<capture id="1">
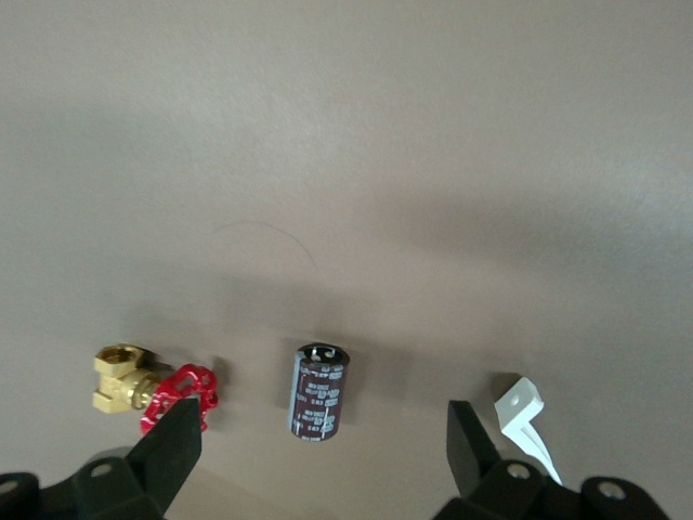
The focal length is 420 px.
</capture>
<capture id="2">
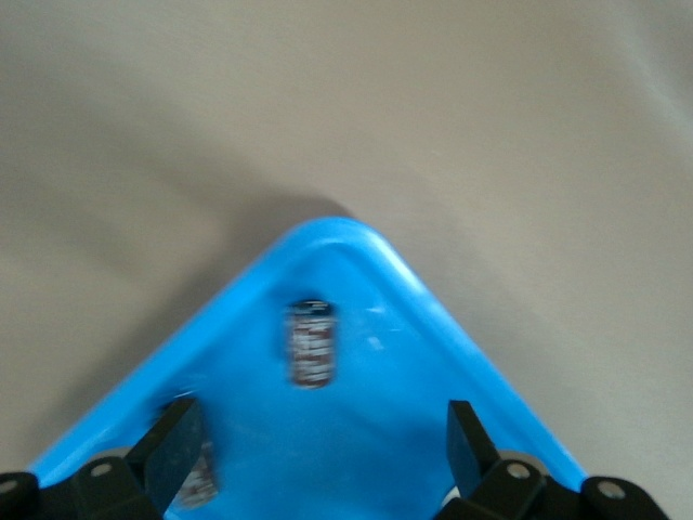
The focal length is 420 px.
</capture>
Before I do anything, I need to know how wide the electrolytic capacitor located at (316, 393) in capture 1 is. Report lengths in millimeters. 28 mm.
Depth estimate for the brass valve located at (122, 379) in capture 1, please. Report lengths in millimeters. 245 mm.
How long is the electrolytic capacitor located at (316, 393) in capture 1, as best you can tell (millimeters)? 53 mm.
